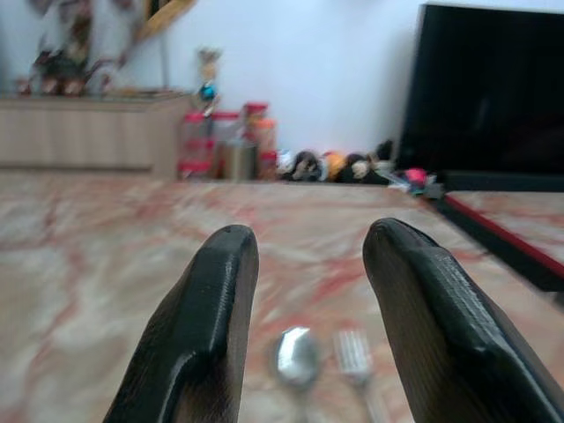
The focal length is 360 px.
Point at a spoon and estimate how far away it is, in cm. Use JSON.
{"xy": [296, 357], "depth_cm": 32.6}
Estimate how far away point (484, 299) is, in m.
0.063
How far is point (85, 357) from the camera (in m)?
0.326
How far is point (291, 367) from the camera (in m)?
0.316
